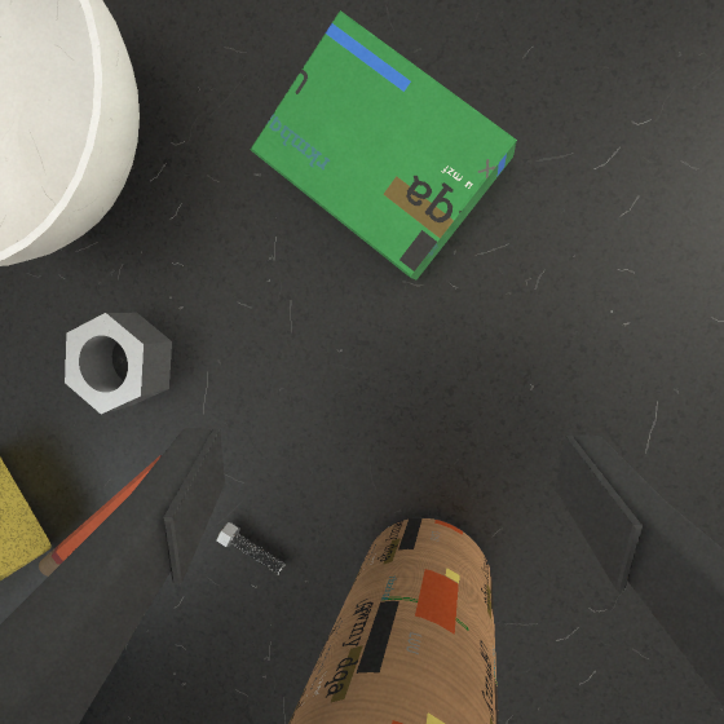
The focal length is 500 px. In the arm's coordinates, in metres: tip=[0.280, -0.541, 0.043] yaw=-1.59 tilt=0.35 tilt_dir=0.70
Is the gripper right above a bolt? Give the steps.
Bolt: at (248, 547)
Going straight down, the gripper lands at: (420, 410)
Gap right in the picture ≈ -0.074 m
Gap up in the picture ≈ -0.065 m
Picture right, in the arm's axes = (cos(yaw), sin(yaw)) = (cos(-1.59), sin(-1.59)) = (-0.019, -1.000)
Picture up, in the arm's axes = (-sin(yaw), cos(yaw)) = (1.000, -0.019)
Move = gap right × picture right + gap up × picture up = -0.074 × (-0.019, -1.000) + (-0.065) × (1.000, -0.019) = (-0.064, 0.075) m
Goal = tip + move = (0.280, -0.541) + (-0.064, 0.075) = (0.216, -0.466) m
Length of the move = √((-0.064)² + 0.075²) = 0.099 m
Lined up (within 0.02 m)? 0.099 ≥ 0.02, so no
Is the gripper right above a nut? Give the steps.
Nut: at (98, 366)
Going straight down, the gripper lands at: (420, 410)
Gap right in the picture ≈ -0.146 m
Gap up in the picture ≈ 0.012 m
Picture right, in the arm's axes = (cos(yaw), sin(yaw)) = (cos(-1.59), sin(-1.59)) = (-0.019, -1.000)
Picture up, in the arm's axes = (-sin(yaw), cos(yaw)) = (1.000, -0.019)
Move = gap right × picture right + gap up × picture up = -0.146 × (-0.019, -1.000) + 0.012 × (1.000, -0.019) = (0.015, 0.146) m
Goal = tip + move = (0.280, -0.541) + (0.015, 0.146) = (0.295, -0.395) m
Length of the move = √(0.015² + 0.146²) = 0.147 m
Lined up (within 0.02 m)? 0.147 ≥ 0.02, so no
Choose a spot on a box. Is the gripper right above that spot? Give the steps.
Box: at (383, 146)
Going straight down, the gripper lands at: (420, 410)
Gap right in the picture ≈ -0.014 m
Gap up in the picture ≈ 0.100 m
Picture right, in the arm's axes = (cos(yaw), sin(yaw)) = (cos(-1.59), sin(-1.59)) = (-0.019, -1.000)
Picture up, in the arm's axes = (-sin(yaw), cos(yaw)) = (1.000, -0.019)
Move = gap right × picture right + gap up × picture up = -0.014 × (-0.019, -1.000) + 0.100 × (1.000, -0.019) = (0.100, 0.012) m
Goal = tip + move = (0.280, -0.541) + (0.100, 0.012) = (0.380, -0.529) m
Length of the move = √(0.100² + 0.012²) = 0.101 m
Lined up (within 0.02 m)? 0.101 ≥ 0.02, so no
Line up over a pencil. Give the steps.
Pencil: at (88, 526)
Going straight down, the gripper lands at: (420, 410)
Gap right in the picture ≈ -0.155 m
Gap up in the picture ≈ -0.065 m
Picture right, in the arm's axes = (cos(yaw), sin(yaw)) = (cos(-1.59), sin(-1.59)) = (-0.019, -1.000)
Picture up, in the arm's axes = (-sin(yaw), cos(yaw)) = (1.000, -0.019)
Move = gap right × picture right + gap up × picture up = -0.155 × (-0.019, -1.000) + (-0.065) × (1.000, -0.019) = (-0.062, 0.156) m
Goal = tip + move = (0.280, -0.541) + (-0.062, 0.156) = (0.218, -0.385) m
Length of the move = √((-0.062)² + 0.156²) = 0.168 m
Lined up already (within 0.02 m)? 0.168 ≥ 0.02, so no
